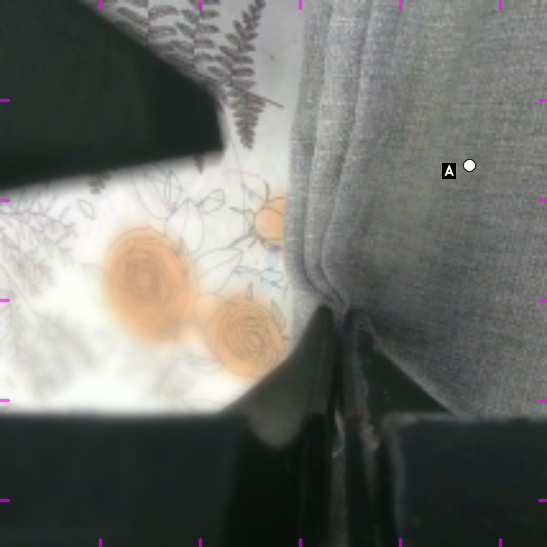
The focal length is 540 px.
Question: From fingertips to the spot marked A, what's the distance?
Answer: about 0.055 metres

